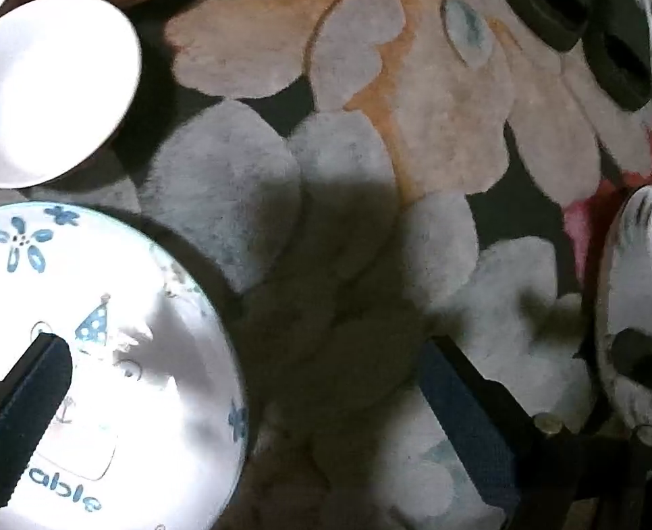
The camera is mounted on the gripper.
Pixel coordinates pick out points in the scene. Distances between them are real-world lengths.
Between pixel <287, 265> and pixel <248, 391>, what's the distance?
67 millimetres.
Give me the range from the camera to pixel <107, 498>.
166 millimetres.
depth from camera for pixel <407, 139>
240 millimetres.
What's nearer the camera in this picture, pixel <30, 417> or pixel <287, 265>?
Pixel <30, 417>.
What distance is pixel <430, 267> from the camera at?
233 millimetres.
